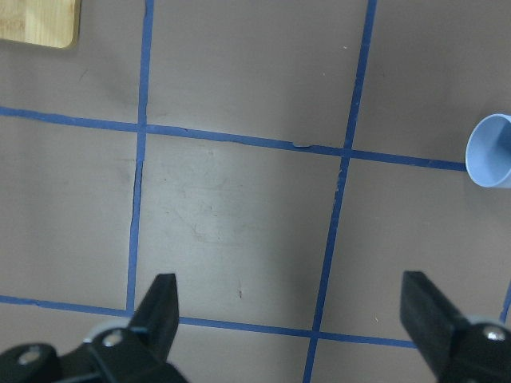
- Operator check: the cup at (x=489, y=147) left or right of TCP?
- right
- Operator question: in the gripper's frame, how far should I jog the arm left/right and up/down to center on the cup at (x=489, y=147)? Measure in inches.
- right by 9.6 inches / up by 1.2 inches
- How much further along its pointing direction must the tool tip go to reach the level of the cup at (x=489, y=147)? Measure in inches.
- 11.4 inches
